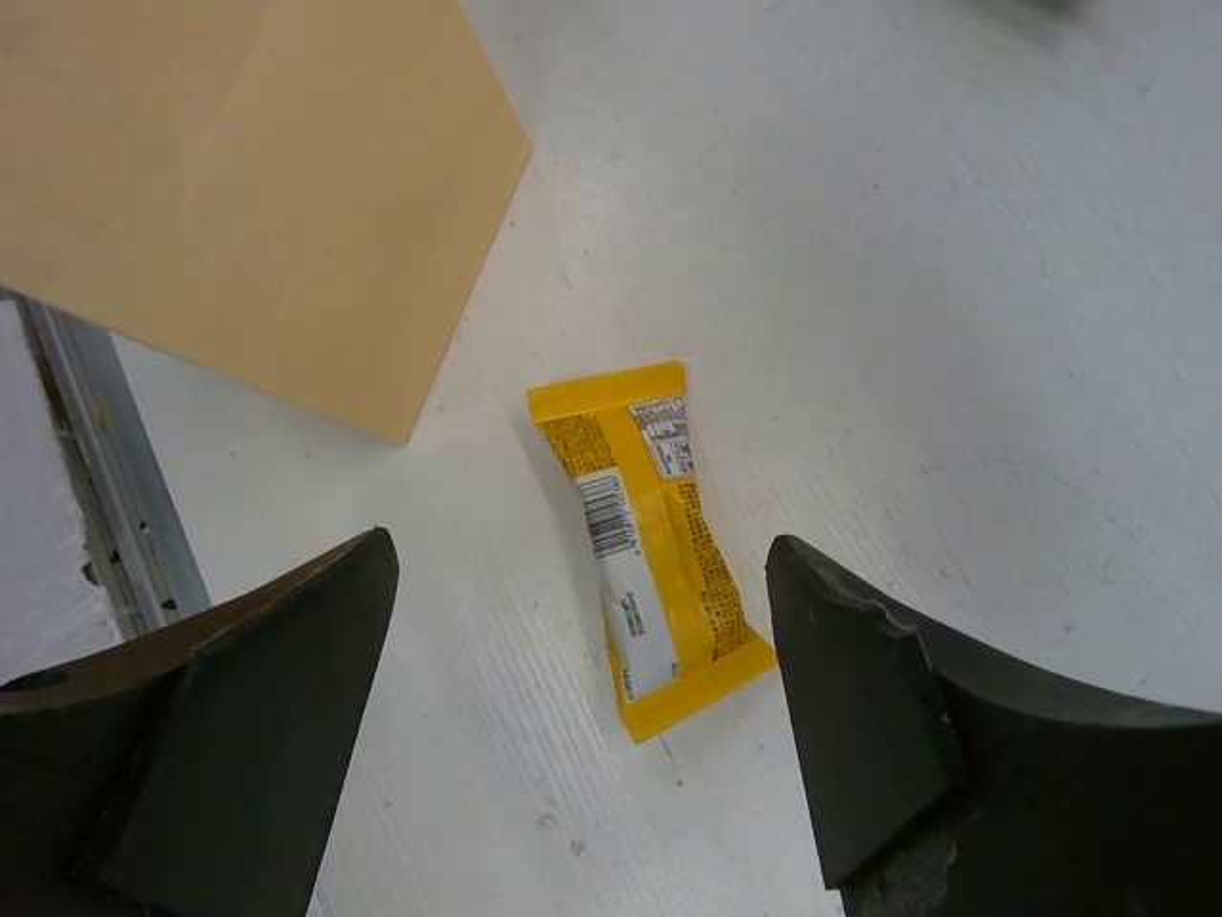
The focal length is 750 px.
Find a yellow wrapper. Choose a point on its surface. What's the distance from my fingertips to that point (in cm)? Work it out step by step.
Where the fingertips would meet: pixel (579, 553), depth ≈ 14.9 cm
Yellow wrapper: pixel (684, 648), depth ≈ 27.4 cm
Forward = object depth - fingertip depth = 27.4 - 14.9 = 12.5 cm
Right of the fingertips ≈ 3.3 cm
Down from the fingertips ≈ 4.9 cm
Distance = sqrt(forward^2 + right^2 + down^2) = sqrt(12.5^2 + 3.3^2 + 4.9^2) = 13.8 cm
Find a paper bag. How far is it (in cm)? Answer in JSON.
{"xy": [256, 186], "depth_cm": 20.3}
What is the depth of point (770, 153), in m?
0.32
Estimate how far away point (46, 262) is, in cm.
16.1
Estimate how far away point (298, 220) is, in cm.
22.3
